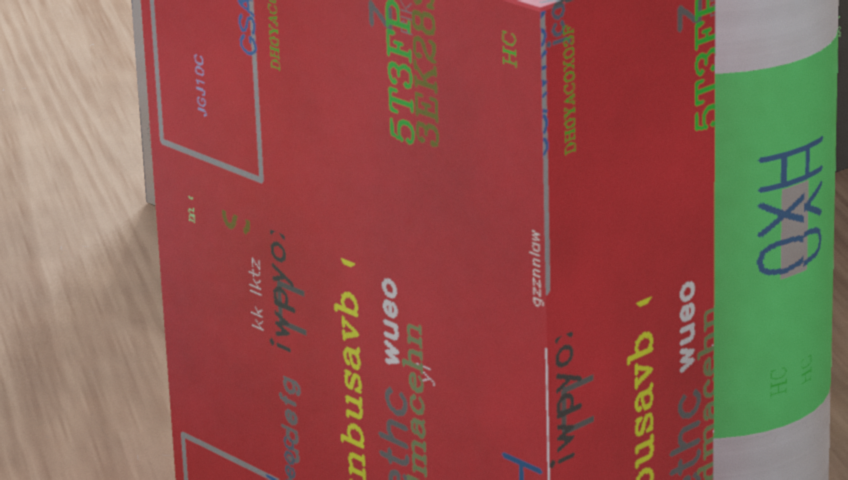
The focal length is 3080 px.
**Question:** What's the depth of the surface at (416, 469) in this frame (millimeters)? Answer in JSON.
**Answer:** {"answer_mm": 816}

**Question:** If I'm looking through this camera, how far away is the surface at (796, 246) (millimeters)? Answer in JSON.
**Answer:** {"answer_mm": 861}

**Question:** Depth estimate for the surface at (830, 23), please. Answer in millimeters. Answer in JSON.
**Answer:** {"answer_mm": 849}

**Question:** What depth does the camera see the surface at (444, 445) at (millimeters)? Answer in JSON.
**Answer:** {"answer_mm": 804}

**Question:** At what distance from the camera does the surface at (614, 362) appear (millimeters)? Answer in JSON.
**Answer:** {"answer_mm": 781}

